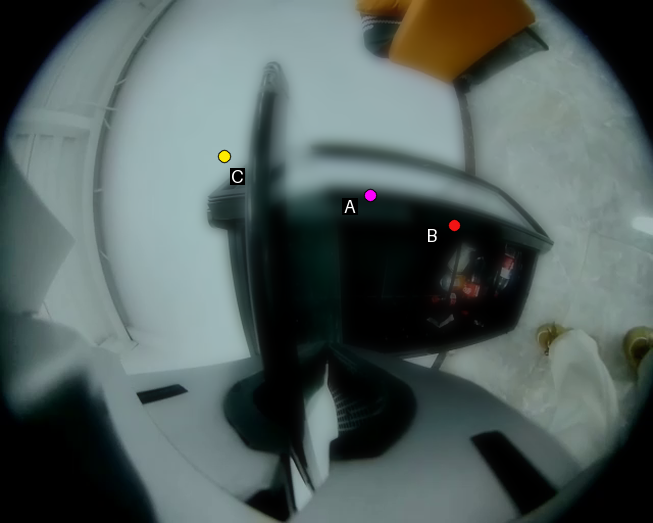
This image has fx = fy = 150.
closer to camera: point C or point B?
point B

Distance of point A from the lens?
around 21.2 cm

